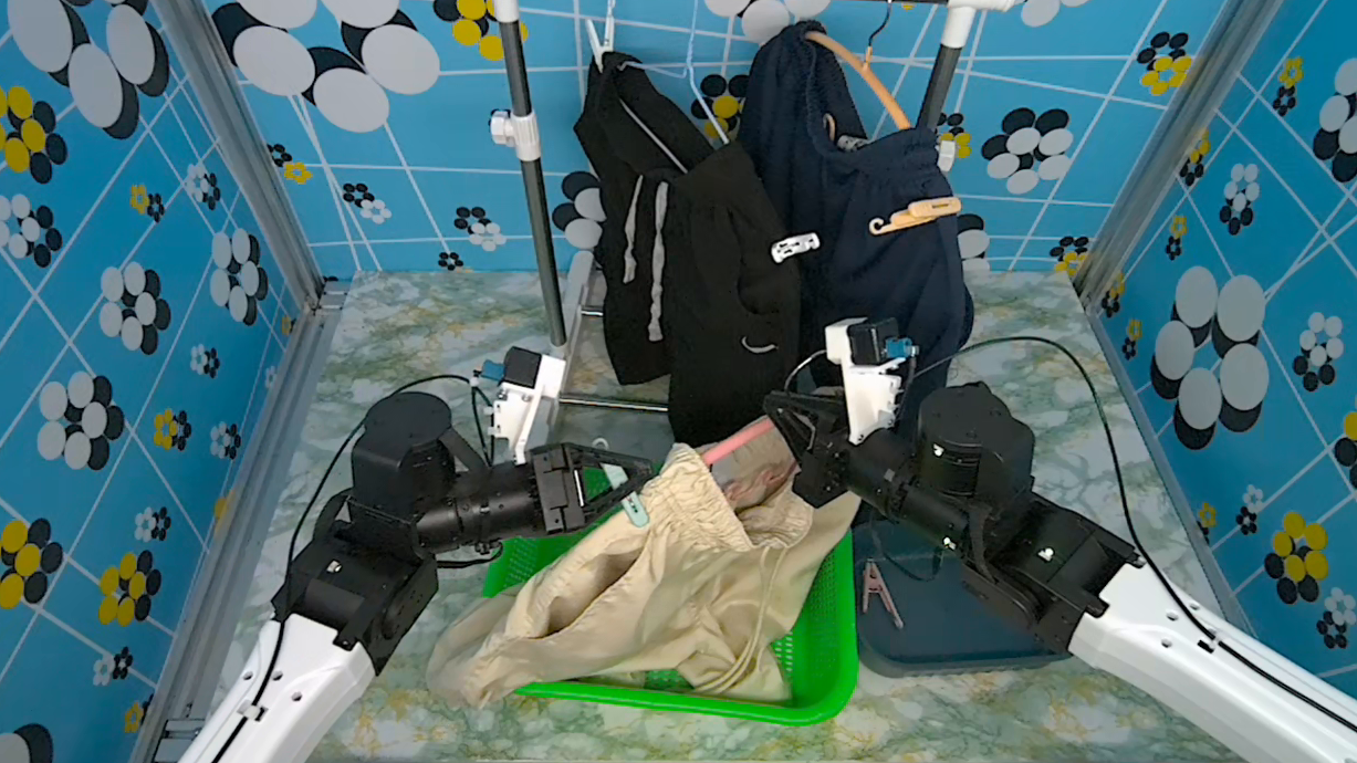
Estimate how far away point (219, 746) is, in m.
0.449
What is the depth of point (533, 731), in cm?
83.6
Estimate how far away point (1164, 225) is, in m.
1.095
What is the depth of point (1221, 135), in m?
0.985
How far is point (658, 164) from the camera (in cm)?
86.5
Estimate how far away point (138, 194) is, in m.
0.876
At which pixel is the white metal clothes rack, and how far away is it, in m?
(515, 127), 0.824 m
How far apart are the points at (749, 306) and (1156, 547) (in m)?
0.604
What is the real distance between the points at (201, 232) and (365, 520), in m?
0.636
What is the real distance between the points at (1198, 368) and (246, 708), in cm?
109.8
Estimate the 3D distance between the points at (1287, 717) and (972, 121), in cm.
79.6
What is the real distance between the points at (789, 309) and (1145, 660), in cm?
38.5
